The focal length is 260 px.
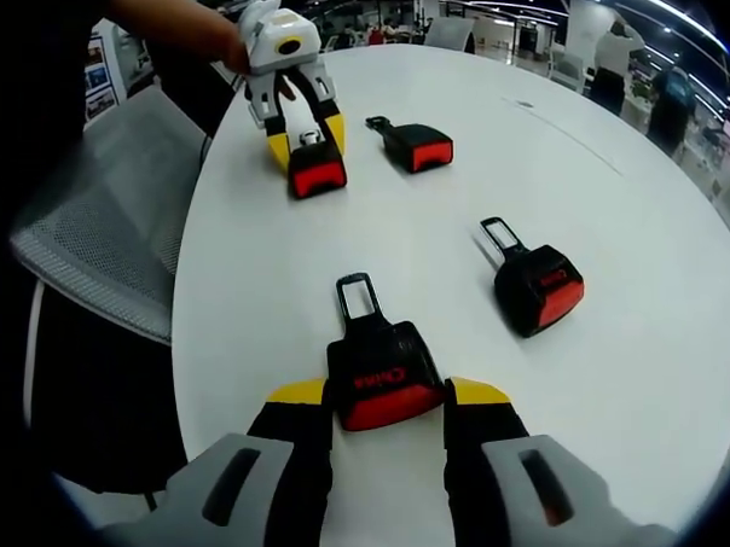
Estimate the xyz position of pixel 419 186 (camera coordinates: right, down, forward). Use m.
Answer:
(0.049, -0.079, 0.218)

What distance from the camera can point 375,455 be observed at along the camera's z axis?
0.346ft

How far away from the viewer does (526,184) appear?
211 millimetres

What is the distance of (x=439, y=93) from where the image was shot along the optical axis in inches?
15.51

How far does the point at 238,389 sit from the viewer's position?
131mm

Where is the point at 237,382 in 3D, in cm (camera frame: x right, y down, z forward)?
(-8.0, 6.7, 13.4)

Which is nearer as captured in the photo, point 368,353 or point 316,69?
point 368,353

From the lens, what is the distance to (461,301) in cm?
15.0

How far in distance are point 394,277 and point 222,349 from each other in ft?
0.415

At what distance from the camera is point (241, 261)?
19.1 centimetres

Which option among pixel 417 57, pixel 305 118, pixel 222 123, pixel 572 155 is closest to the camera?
pixel 572 155

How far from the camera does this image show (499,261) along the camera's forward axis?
16.3cm

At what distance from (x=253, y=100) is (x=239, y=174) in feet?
0.322

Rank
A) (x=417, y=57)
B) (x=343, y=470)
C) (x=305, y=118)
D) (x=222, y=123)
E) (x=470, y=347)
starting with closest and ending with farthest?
(x=343, y=470) < (x=470, y=347) < (x=305, y=118) < (x=222, y=123) < (x=417, y=57)

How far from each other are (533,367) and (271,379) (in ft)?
0.506

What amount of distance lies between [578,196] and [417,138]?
0.189 m

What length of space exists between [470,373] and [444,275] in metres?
0.066

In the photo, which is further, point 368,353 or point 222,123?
point 222,123

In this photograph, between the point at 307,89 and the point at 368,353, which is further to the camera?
the point at 307,89

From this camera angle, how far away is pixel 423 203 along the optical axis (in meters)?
0.204

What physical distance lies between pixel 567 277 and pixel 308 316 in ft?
0.536

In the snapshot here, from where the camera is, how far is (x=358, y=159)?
256 mm

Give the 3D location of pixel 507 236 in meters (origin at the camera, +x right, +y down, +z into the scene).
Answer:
(0.106, -0.028, 0.170)
